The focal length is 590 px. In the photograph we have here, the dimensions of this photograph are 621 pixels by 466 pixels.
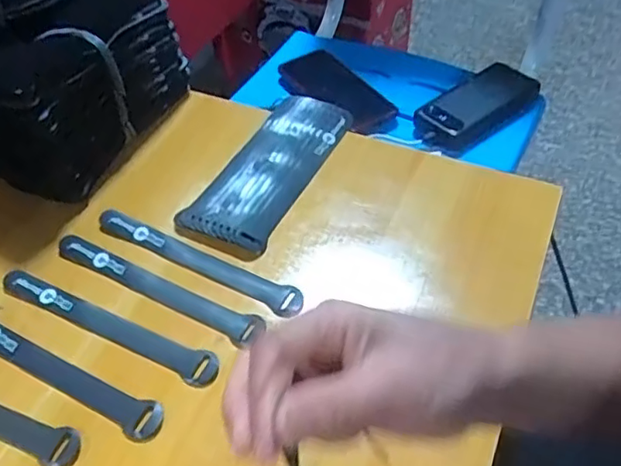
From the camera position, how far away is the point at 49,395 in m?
0.431

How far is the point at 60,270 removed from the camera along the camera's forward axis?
0.511 metres

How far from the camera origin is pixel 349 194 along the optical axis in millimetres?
551

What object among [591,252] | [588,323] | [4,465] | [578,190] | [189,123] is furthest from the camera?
[578,190]

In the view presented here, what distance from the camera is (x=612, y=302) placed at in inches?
47.06

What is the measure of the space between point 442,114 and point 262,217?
1.202ft

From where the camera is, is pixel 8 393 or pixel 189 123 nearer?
pixel 8 393

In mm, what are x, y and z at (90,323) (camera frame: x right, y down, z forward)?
(-176, 72, 471)

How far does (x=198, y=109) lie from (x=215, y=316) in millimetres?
332

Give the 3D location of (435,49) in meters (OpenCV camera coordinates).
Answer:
(0.556, -0.818, 2.621)

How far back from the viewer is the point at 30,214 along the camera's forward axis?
0.564m

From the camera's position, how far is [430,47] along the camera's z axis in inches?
103.17

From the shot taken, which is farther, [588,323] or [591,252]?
[591,252]

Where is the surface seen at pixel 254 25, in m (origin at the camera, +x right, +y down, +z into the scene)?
(-0.157, -0.581, 1.652)

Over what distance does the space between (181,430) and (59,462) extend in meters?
0.083

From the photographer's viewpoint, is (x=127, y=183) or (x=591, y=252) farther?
(x=591, y=252)

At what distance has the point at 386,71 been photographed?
0.919 meters

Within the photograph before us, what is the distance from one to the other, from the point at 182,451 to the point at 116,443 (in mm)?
46

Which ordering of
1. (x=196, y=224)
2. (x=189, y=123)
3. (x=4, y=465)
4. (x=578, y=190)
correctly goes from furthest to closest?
(x=578, y=190) → (x=189, y=123) → (x=196, y=224) → (x=4, y=465)

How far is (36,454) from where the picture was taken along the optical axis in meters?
0.402

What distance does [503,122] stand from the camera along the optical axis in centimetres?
82.4

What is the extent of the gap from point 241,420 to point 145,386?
0.760ft

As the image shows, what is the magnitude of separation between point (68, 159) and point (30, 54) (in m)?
0.112
